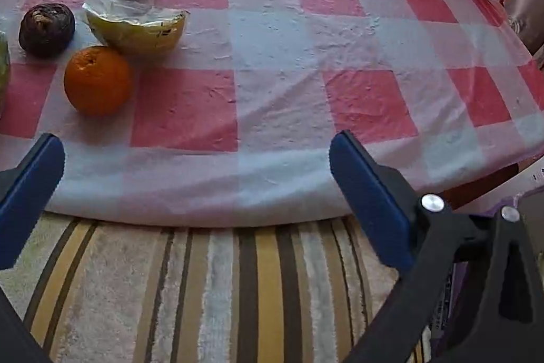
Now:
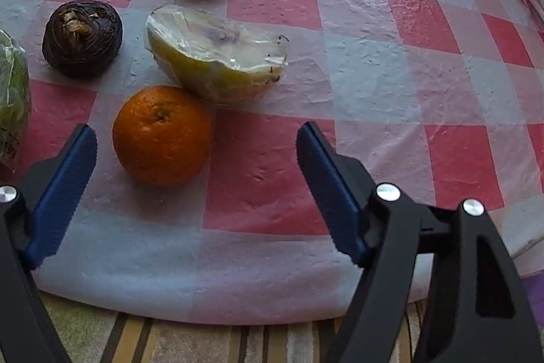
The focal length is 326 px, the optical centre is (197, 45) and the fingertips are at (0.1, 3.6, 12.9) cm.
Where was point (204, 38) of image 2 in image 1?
[121, 12]
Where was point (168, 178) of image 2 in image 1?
[100, 104]
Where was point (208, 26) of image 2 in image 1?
[128, 7]
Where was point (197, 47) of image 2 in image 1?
[114, 16]
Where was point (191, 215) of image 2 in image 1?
[121, 137]
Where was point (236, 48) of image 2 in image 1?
[143, 17]
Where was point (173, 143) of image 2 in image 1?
[98, 76]
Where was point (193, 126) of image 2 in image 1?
[111, 65]
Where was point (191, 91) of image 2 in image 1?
[113, 47]
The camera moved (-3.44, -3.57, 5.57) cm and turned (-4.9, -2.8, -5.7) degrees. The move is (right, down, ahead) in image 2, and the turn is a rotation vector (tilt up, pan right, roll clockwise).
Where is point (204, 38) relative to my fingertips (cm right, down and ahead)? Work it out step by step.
Match in image 1: (121, 12)
Lens distortion: small
Without the rotation = (121, 12) rotated by (4.9, 2.8, 5.7) degrees = (142, -23)
Parallax in x = 142 - 204 = -62 px
Pixels from centre = 142 - 197 = -55 px
Depth = (focal length · move right - pixels from centre · move ahead) / parallax = (326 · (-3.44) - (-55) · 5.57) / (-62) = (-1121.44 - (-306.35)) / (-62) = -815.09 / (-62) = 13.1 cm
Right of the camera = (x - centre x) · depth / focal length = (204 - 197) · 13.1 / 326 = 0.3 cm
Down from the camera = (y - centre y) · depth / focal length = (38 - 45) · 13.1 / 326 = -0.3 cm
From the fingertips = (right, down, depth) - fingertips = (0.3, -0.3, 13.1) - (0.1, 3.6, 12.9) = (0.2, -3.9, 0.2) cm
Between the fingers? no
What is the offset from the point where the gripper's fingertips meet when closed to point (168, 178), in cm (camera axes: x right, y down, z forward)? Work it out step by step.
Match in image 1: (100, 104)
Lens distortion: small
Without the rotation = (100, 104) rotated by (4.9, 2.8, 5.7) degrees = (114, 66)
Parallax in y = 66 - 178 = -112 px
Pixels from centre = 66 - 45 = 21 px
Depth = (focal length · move down - pixels from centre · move ahead) / parallax = (326 · (-3.57) - 21 · 5.57) / (-112) = (-1163.82 - 116.97) / (-112) = -1280.79 / (-112) = 11.4 cm
Right of the camera ≈ -1.1 cm
Down from the camera ≈ 5.0 cm
From the fingertips = (right, down, depth) - fingertips = (-1.1, 5.0, 11.4) - (0.1, 3.6, 12.9) = (-1.2, 1.4, -1.5) cm
Between the fingers? yes
